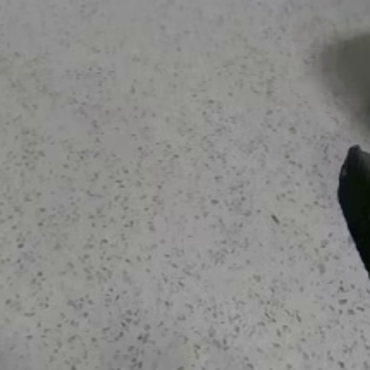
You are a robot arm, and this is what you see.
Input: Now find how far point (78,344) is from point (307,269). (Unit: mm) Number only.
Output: 133
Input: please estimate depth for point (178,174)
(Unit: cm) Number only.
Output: 36.1
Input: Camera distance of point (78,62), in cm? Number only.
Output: 44.0
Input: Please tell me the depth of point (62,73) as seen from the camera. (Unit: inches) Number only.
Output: 16.8
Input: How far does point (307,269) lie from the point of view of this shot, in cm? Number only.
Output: 31.8
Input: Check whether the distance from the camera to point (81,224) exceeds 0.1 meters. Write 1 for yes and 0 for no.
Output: 1
